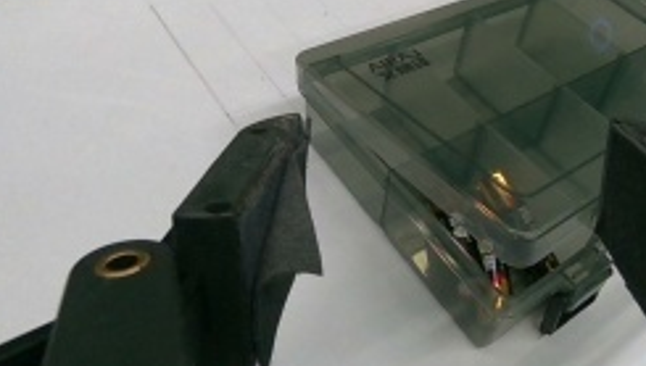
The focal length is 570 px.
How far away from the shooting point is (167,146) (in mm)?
368

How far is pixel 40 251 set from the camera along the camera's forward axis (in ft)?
0.882

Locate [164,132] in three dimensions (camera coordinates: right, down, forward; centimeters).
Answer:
(-9.8, -3.3, 37.6)

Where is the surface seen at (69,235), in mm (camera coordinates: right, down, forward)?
(-115, 23, 283)

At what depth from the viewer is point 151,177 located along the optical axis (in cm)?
34.0

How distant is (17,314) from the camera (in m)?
0.242

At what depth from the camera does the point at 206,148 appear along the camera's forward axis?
1.257 ft

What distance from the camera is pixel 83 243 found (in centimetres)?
28.3

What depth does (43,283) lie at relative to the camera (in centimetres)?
25.8

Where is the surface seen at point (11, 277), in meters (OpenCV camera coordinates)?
(-0.124, 0.037, 0.252)

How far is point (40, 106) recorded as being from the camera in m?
0.339

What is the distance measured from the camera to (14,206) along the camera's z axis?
279mm
